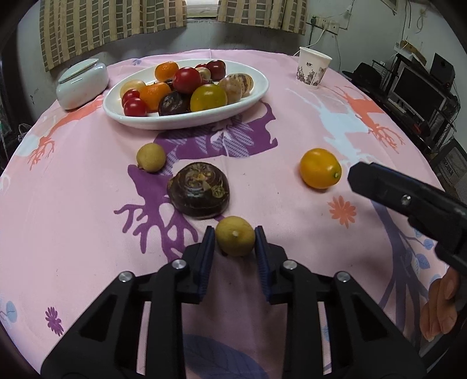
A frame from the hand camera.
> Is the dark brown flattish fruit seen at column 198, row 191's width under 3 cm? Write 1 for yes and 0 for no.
0
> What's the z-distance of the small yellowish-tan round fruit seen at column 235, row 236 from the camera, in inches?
That's 4.1 in.
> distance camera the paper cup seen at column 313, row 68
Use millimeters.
The depth is 276 mm.
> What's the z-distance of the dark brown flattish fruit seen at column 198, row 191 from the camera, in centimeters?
Around 11.9 cm.
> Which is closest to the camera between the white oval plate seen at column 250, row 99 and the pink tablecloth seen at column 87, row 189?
It looks like the pink tablecloth is nearer.
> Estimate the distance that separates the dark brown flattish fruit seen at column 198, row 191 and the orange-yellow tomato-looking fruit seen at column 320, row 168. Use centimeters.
My estimate is 10.2 cm.
